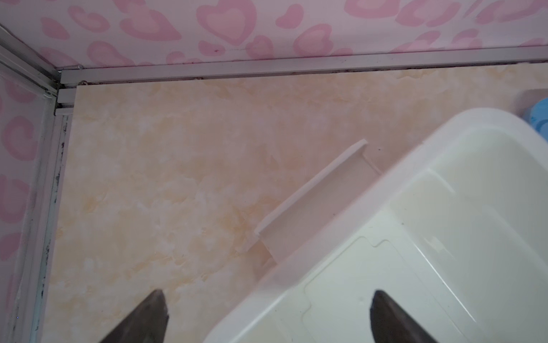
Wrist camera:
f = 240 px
Estimate how far from the lens pixel (60,53) is.
Answer: The distance from the camera to pixel (60,53) is 0.330 m.
Estimate depth: pixel (122,206).
Answer: The estimated depth of pixel (122,206) from the camera is 0.302 m.
Is pixel (40,271) less than 0.61 m away from where the picture was taken? True or false?
Answer: True
Roughly how far is pixel (233,190) from pixel (122,206) in the actual scene?
Answer: The segment joining pixel (233,190) and pixel (122,206) has a length of 0.142 m.
Tell me the distance from the viewpoint to pixel (244,239).
Answer: Pixel (244,239) lies at roughly 0.297 m from the camera.
